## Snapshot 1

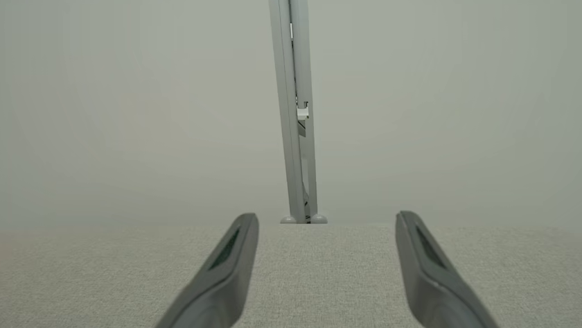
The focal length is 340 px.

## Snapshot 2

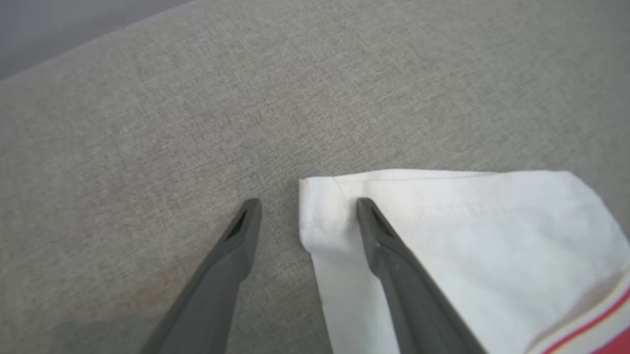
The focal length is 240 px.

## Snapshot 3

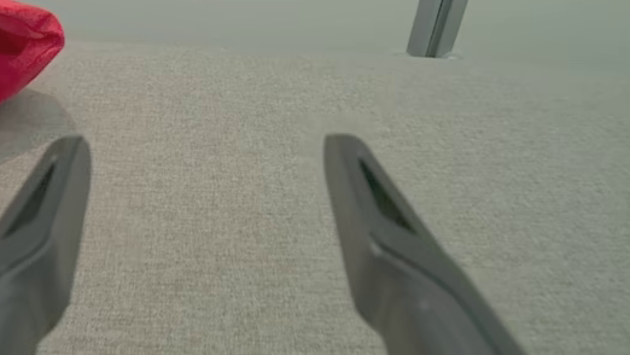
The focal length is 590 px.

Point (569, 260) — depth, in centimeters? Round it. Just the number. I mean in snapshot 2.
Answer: 12
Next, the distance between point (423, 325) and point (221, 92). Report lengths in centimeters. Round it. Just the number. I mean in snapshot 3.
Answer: 33
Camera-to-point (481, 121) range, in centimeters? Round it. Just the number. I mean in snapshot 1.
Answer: 69
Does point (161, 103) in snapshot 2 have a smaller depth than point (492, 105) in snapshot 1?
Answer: yes
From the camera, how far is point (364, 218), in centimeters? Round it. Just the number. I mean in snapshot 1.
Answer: 80
